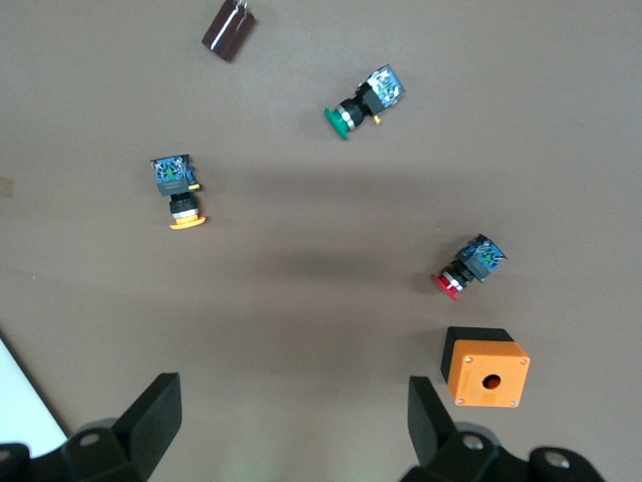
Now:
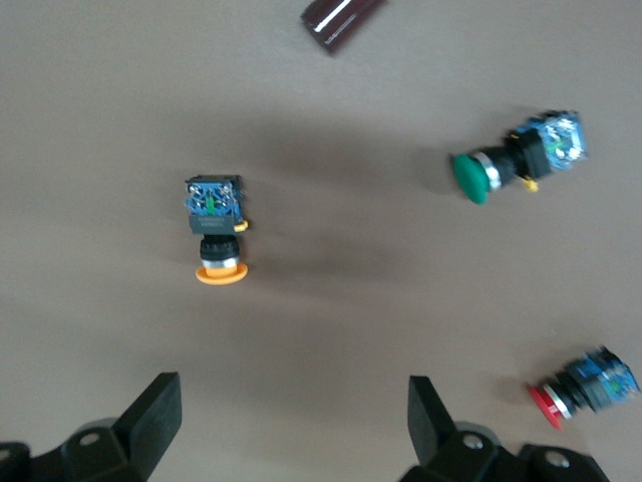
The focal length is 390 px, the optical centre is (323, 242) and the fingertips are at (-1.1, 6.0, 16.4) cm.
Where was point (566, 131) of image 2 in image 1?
[385, 78]
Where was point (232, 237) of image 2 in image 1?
[189, 195]
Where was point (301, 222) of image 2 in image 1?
[236, 179]
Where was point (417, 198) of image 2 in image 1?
[308, 145]
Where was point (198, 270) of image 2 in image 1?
[170, 222]
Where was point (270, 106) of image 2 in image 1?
[198, 104]
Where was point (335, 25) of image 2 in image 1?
[225, 43]
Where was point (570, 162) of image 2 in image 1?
[395, 98]
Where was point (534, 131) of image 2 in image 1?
[366, 82]
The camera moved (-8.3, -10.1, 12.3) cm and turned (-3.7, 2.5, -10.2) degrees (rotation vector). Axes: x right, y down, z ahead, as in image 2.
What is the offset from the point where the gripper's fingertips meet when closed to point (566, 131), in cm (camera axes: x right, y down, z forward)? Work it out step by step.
Match in image 1: (385, 78)
Lens distortion: small
Without the rotation = (385, 78) rotated by (3.7, -2.5, 10.2) degrees = (400, 62)
Shift in x = 400 - 566 = -166 px
Pixels from centre = 400 - 323 = 77 px
Depth = (focal length * move right - pixels from centre * move ahead) / shift = (390 * (-8.3) - 77 * 12.3) / (-166) = (-3237 - 947.1) / (-166) = -4184.1 / (-166) = 25.2 cm
Right of the camera ≈ 15.9 cm
Down from the camera ≈ -7.3 cm
Offset = (right, down, depth) - fingertips = (15.9, -7.3, 25.2) - (-1.1, 6.0, 16.4) = (17.0, -13.3, 8.8) cm
Would the fingertips close on that exact spot? no
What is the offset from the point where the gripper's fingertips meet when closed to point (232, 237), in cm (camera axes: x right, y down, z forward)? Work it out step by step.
Match in image 1: (189, 195)
Lens distortion: small
Without the rotation = (189, 195) rotated by (3.7, -2.5, 10.2) degrees = (181, 143)
Shift in y = 143 - 237 = -94 px
Pixels from centre = 143 - 242 = -99 px
Depth = (focal length * move down - pixels from centre * move ahead) / shift = (390 * (-10.1) - (-99) * 12.3) / (-94) = (-3939 - (-1217.7)) / (-94) = -2721.3 / (-94) = 29.0 cm
Right of the camera = (x - centre x) * depth / focal length = (232 - 323) * 29.0 / 390 = -6.8 cm
Down from the camera = (y - centre y) * depth / focal length = (237 - 242) * 29.0 / 390 = -0.4 cm
Offset = (right, down, depth) - fingertips = (-6.8, -0.4, 29.0) - (-1.1, 6.0, 16.4) = (-5.7, -6.4, 12.6) cm
Would the fingertips close on that exact spot? no
